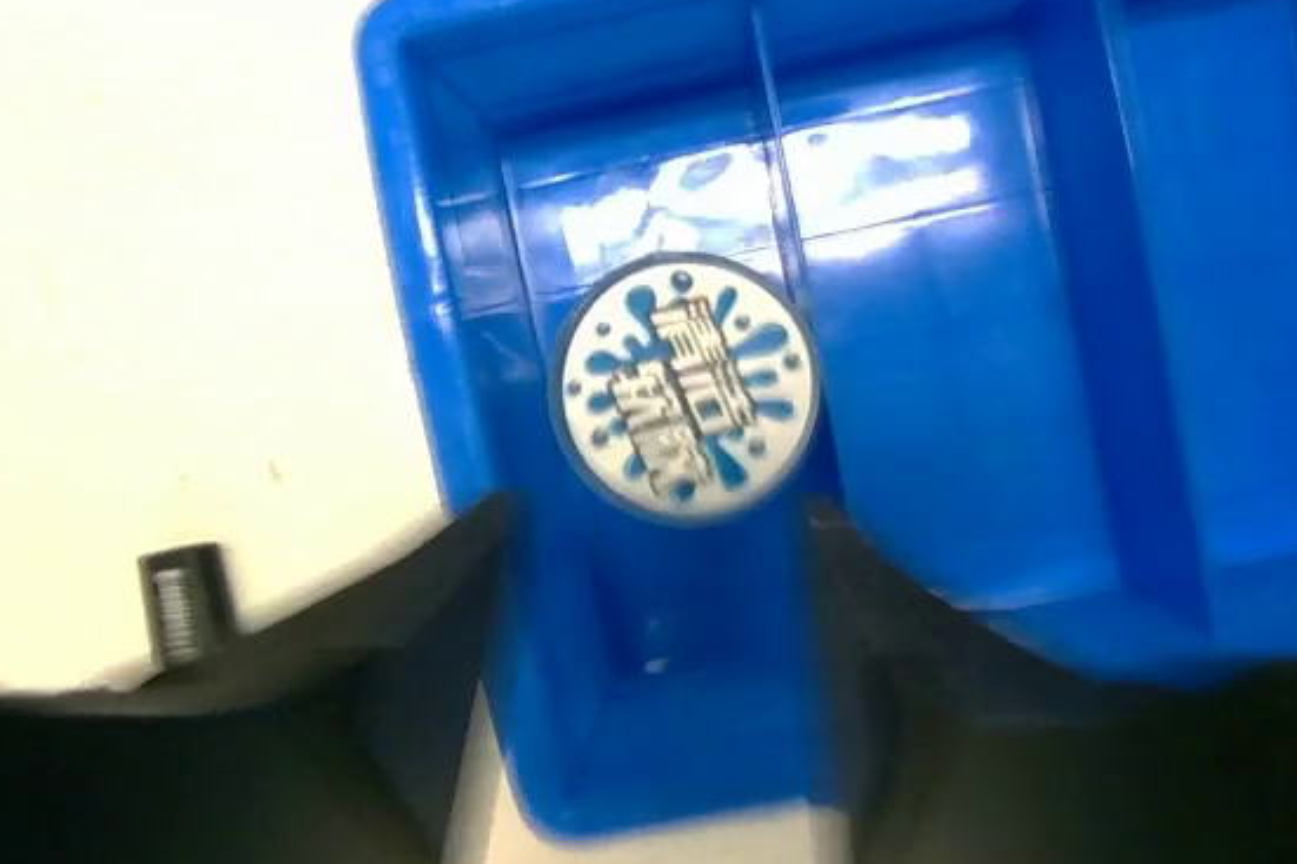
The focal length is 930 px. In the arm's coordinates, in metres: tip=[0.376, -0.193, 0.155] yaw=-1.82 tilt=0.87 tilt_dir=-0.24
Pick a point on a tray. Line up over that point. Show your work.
Tray: at (1272, 304)
Where the gripper would land: (670, 474)
Offset right in the image ~ 0.178 m
Offset up in the image ~ 0.046 m
Image right, in the arm's axes = (cos(yaw), sin(yaw)) = (cos(-1.82), sin(-1.82)) = (-0.247, -0.969)
Image up, in the arm's axes = (-sin(yaw), cos(yaw)) = (0.969, -0.247)
Move = offset right * image right + offset up * image up = 0.178 * (-0.247, -0.969) + 0.046 * (0.969, -0.247) = (0.001, -0.184) m
Goal = tip + move = (0.376, -0.193) + (0.001, -0.184) = (0.377, -0.377) m
Length of the move = sqrt(0.001**2 + (-0.184)**2) = 0.184 m
Lined up already (within 0.02 m)? 0.184 >= 0.02, so no
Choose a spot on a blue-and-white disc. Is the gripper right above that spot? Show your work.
Blue-and-white disc: at (688, 391)
Where the gripper would land: (670, 474)
Offset right in the image ~ 0.004 m
Offset up in the image ~ 0.020 m
Image right, in the arm's axes = (cos(yaw), sin(yaw)) = (cos(-1.82), sin(-1.82)) = (-0.247, -0.969)
Image up, in the arm's axes = (-sin(yaw), cos(yaw)) = (0.969, -0.247)
Move = offset right * image right + offset up * image up = 0.004 * (-0.247, -0.969) + 0.020 * (0.969, -0.247) = (0.018, -0.009) m
Goal = tip + move = (0.376, -0.193) + (0.018, -0.009) = (0.394, -0.202) m
Length of the move = sqrt(0.018**2 + (-0.009)**2) = 0.02012 m
Lined up (within 0.02 m)? 0.02012 >= 0.02, so no
